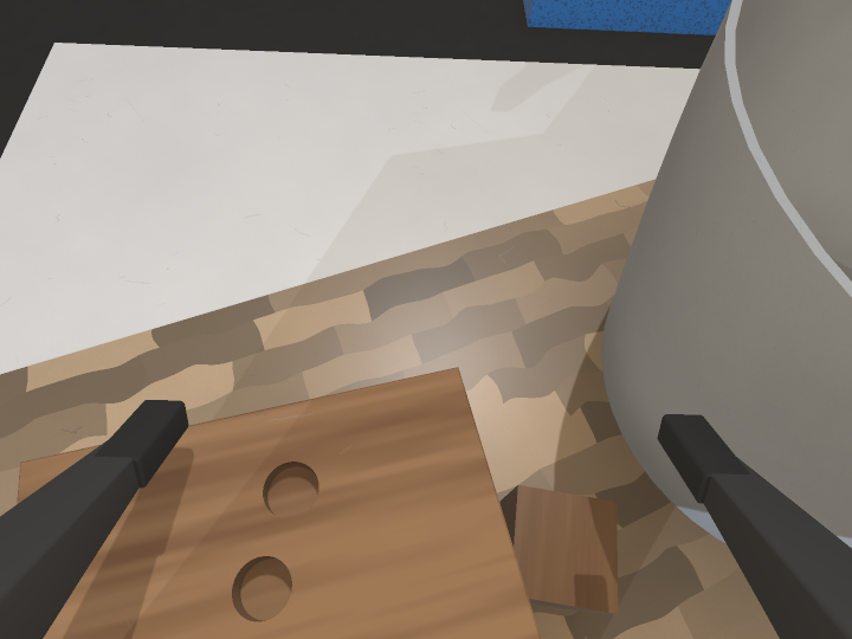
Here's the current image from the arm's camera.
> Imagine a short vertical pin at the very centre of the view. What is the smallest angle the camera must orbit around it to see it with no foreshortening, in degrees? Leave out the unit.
62
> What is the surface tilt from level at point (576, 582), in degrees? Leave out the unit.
0
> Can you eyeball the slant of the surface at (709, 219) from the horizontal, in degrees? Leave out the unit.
83
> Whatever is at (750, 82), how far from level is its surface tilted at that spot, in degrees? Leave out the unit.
81
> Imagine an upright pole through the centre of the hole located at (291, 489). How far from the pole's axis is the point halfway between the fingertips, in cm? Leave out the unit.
3
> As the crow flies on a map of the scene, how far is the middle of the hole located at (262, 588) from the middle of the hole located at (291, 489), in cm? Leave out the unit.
2
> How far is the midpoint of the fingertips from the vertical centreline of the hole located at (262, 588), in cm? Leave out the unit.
5
